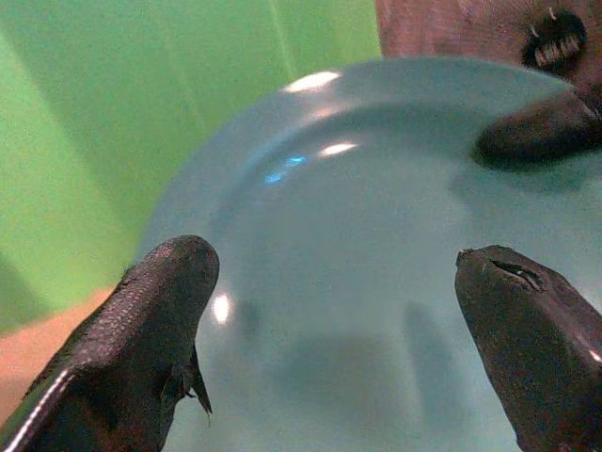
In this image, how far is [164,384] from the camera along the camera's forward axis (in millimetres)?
72

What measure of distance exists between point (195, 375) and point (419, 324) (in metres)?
0.083

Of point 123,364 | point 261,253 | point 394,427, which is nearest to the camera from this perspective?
point 123,364

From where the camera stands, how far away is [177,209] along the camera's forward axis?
6.95 inches

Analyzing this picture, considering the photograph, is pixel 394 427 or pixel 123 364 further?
pixel 394 427

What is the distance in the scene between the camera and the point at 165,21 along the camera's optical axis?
269 millimetres

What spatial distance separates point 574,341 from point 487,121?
138 millimetres

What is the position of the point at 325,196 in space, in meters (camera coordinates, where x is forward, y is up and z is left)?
(0.186, 0.014, -0.010)

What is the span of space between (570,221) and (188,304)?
0.148 meters

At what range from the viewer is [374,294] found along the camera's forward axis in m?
0.154

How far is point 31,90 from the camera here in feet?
0.847

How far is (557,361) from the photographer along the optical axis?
6.5cm

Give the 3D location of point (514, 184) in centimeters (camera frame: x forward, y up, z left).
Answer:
(16.6, 1.8, -9.2)

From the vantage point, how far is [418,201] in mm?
176

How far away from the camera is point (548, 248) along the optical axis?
148 millimetres

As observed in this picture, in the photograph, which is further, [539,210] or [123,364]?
[539,210]

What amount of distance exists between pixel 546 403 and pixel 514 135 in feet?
0.413

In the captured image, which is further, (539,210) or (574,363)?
(539,210)

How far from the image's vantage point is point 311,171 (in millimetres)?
194

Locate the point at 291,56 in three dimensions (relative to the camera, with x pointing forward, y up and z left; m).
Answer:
(0.311, 0.137, 0.011)

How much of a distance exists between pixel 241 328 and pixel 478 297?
0.301 ft

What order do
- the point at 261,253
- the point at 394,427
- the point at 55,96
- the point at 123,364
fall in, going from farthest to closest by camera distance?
the point at 55,96, the point at 261,253, the point at 394,427, the point at 123,364
